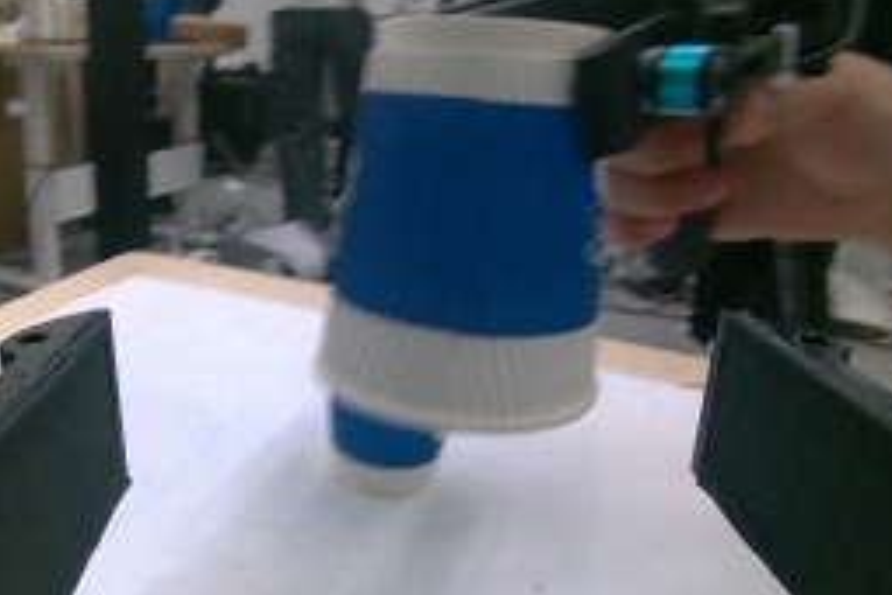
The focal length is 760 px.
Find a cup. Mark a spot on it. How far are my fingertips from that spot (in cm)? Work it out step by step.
Where the fingertips would meet: pixel (407, 396), depth ≈ 11.4 cm
Cup: pixel (466, 225), depth ≈ 17.8 cm
Forward = object depth - fingertip depth = 17.8 - 11.4 = 6.4 cm
Right of the fingertips ≈ 1.9 cm
Down from the fingertips ≈ -3.6 cm
Straight-line distance = sqrt(forward^2 + right^2 + down^2) = sqrt(6.4^2 + 1.9^2 + (-3.6)^2) = 7.6 cm
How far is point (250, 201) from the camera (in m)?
3.343
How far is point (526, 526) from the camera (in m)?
0.379
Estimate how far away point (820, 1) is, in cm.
17.7
